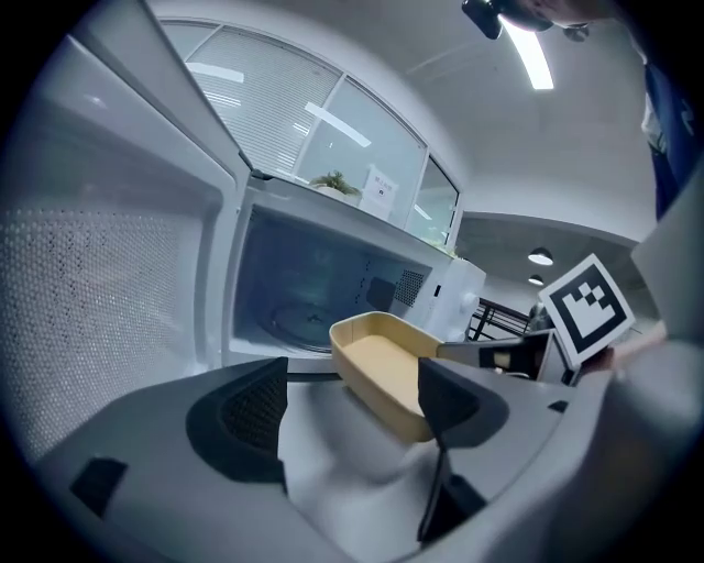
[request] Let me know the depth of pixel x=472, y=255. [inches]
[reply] 140.4 inches
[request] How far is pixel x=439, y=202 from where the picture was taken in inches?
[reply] 73.9 inches
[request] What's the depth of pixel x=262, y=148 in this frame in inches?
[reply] 30.0 inches
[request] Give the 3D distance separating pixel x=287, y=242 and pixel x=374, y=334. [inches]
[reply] 12.0 inches
